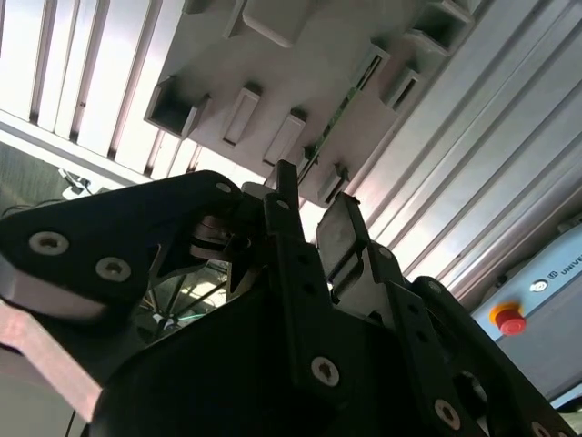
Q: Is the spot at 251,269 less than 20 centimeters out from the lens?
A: yes
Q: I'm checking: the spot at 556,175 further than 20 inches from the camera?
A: no
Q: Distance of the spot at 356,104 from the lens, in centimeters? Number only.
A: 32.9
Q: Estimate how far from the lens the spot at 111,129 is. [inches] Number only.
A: 14.1
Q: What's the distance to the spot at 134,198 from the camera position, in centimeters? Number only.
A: 9.2
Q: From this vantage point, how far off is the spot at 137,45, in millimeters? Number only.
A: 317
